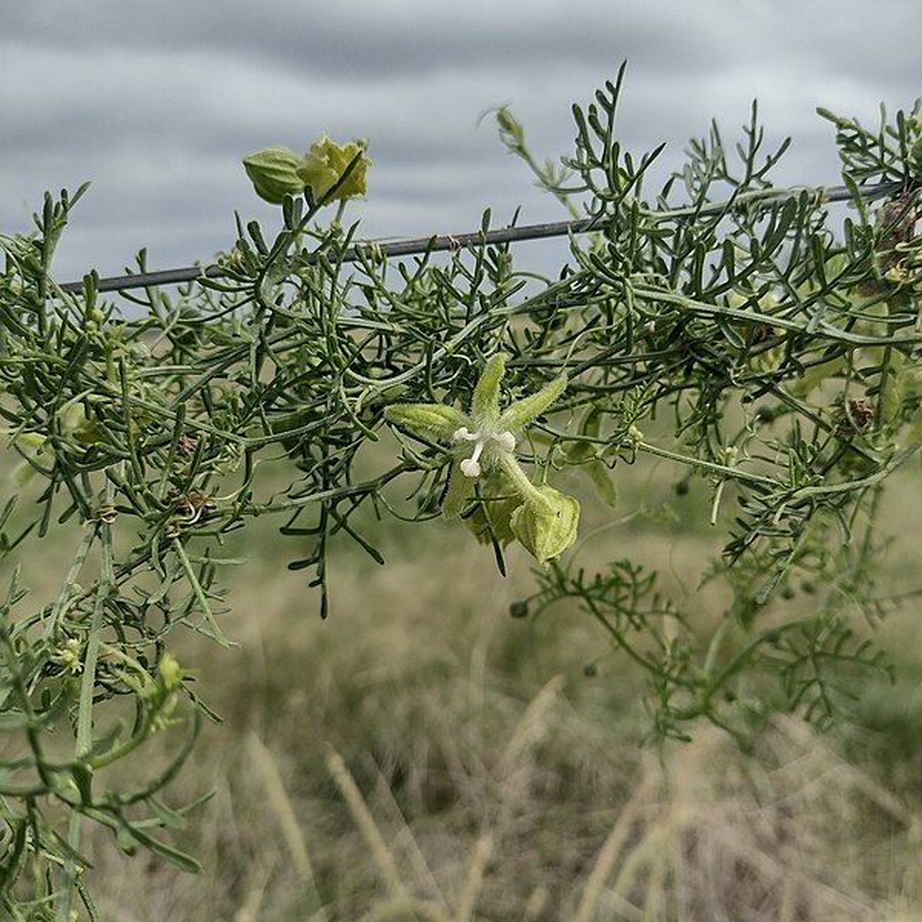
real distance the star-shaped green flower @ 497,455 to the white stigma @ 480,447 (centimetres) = 1.5
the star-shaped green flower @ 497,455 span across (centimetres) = 4.7
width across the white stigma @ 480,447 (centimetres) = 1.5
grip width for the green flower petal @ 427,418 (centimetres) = 0.9
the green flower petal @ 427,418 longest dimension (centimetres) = 2.3
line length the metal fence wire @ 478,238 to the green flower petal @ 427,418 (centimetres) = 7.6
